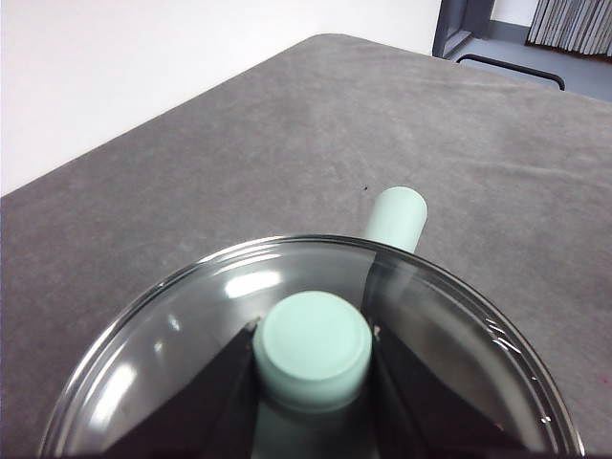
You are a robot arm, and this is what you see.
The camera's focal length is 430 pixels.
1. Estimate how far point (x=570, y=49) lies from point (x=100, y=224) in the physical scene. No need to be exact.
3.34 m.
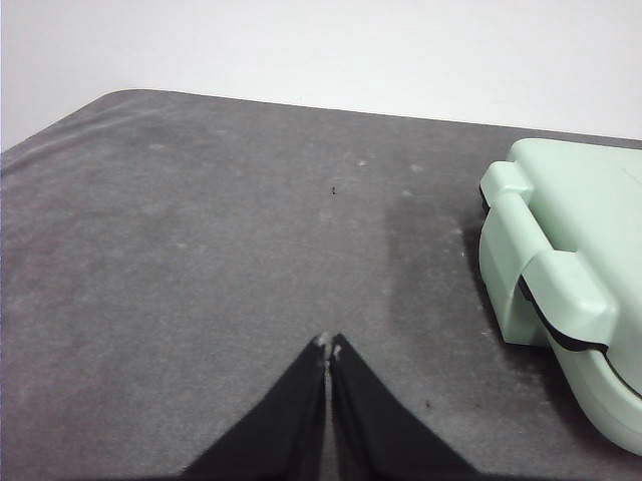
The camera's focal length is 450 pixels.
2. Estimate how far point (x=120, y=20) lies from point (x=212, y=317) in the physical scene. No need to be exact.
0.53 m.
